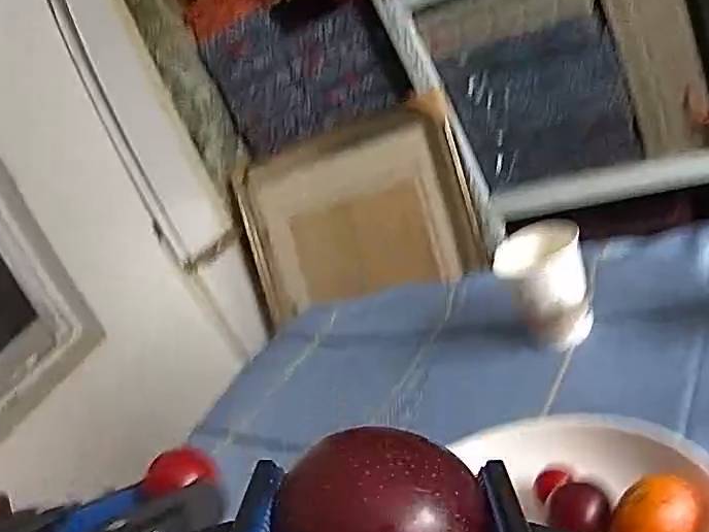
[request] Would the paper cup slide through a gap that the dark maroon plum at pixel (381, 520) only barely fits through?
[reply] no
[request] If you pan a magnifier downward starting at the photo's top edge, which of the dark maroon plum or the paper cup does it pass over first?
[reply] the paper cup
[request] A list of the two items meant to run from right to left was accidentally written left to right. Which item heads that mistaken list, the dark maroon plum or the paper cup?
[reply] the dark maroon plum
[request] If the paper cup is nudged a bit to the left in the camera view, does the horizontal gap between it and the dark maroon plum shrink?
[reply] yes
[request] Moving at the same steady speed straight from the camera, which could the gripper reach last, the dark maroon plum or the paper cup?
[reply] the paper cup
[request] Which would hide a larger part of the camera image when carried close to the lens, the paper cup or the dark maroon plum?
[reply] the paper cup
